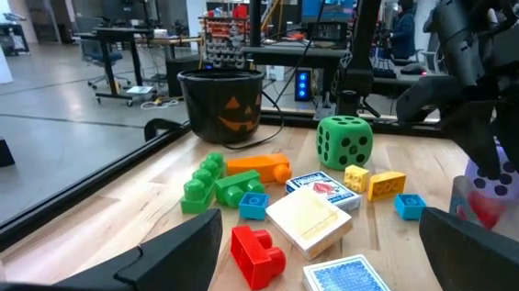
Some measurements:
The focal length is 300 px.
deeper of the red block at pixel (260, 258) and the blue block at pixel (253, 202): the blue block
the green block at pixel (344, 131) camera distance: 49.6 cm
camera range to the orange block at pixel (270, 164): 47.9 cm
